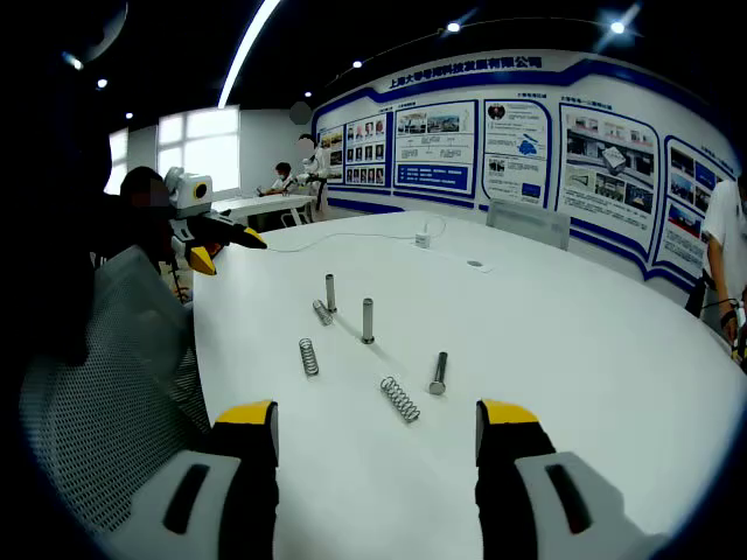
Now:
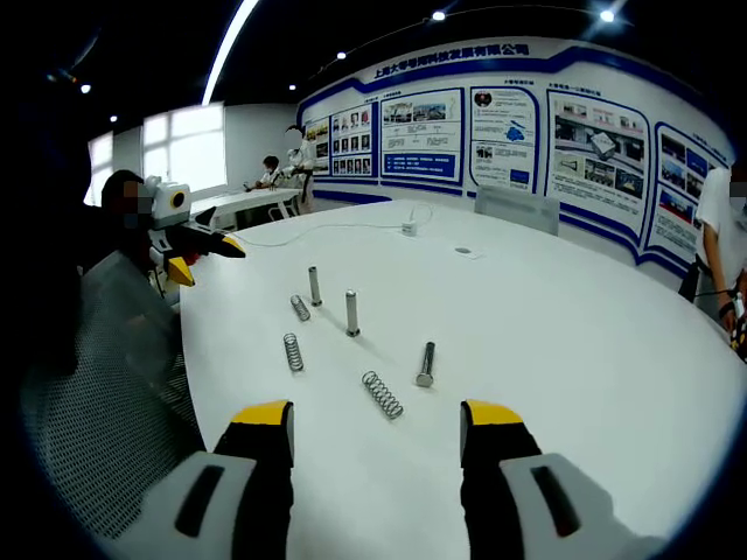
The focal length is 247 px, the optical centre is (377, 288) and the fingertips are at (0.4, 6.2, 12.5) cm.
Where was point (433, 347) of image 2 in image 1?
[445, 357]
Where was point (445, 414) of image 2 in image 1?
[456, 420]
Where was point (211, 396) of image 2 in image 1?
[222, 396]
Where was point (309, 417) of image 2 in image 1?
[323, 420]
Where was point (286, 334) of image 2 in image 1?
[302, 339]
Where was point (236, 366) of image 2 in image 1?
[249, 368]
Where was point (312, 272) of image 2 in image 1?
[328, 279]
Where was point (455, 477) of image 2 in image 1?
[469, 479]
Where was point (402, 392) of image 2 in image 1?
[415, 398]
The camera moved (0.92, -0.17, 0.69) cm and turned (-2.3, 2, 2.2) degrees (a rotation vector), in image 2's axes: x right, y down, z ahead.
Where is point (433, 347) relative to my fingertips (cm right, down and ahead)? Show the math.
Match in image 1: (445, 357)
Lens distortion: small
With the camera's turn undone = (445, 357) rotated by (2.3, -2, -2.2) degrees = (438, 343)
Disparity in x = 438 - 433 = 5 px, too small to triangulate
Depth: about 26.1 cm
Right of the camera: about 6.1 cm
Down from the camera: about 6.5 cm
From the fingertips = (right, down, depth) - fingertips = (6.1, 6.5, 26.1) - (0.4, 6.2, 12.5) = (5.7, 0.3, 13.6) cm
If I closed now, would that point be between the fingertips? no
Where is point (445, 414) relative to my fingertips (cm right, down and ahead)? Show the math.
Match in image 1: (456, 420)
Lens distortion: too large to triangulate
Depth: about 19.4 cm
Right of the camera: about 6.0 cm
Down from the camera: about 11.2 cm
From the fingertips = (right, down, depth) - fingertips = (6.0, 11.2, 19.4) - (0.4, 6.2, 12.5) = (5.6, 5.0, 6.9) cm
If I closed now, would that point be between the fingertips? no
